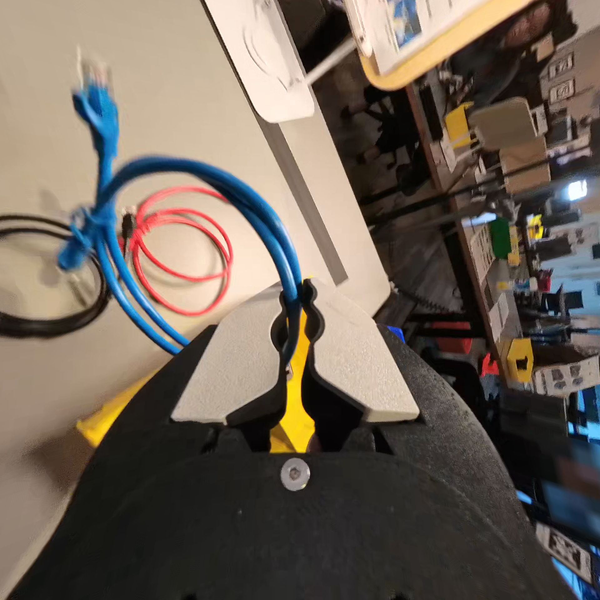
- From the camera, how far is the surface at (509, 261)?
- The distance between the lens and the surface at (509, 261) is 175.9 cm.
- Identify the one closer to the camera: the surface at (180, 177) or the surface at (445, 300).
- The nearer to the camera, of the surface at (180, 177) and the surface at (445, 300), is the surface at (180, 177).
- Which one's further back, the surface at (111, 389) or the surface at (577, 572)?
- Between the surface at (111, 389) and the surface at (577, 572), the more distant from the lens is the surface at (577, 572).
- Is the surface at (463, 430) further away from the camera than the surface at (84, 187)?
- No.
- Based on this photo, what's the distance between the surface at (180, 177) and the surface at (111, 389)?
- Measured in 3D, the distance from the surface at (180, 177) to the surface at (111, 389) is 28.3 cm.
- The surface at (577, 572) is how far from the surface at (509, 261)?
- A string stretched from the surface at (509, 261) to the surface at (577, 572) would measure 193.4 cm.
